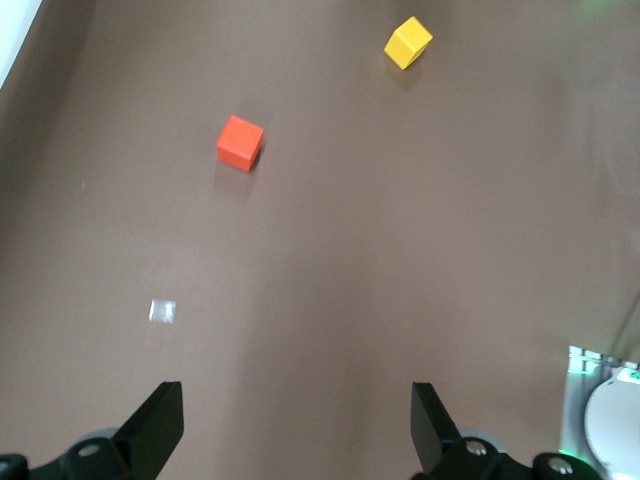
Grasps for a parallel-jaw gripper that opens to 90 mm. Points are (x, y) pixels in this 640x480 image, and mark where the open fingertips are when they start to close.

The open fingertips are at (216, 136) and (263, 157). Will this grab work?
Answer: Yes

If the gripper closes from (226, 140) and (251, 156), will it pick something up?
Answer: No

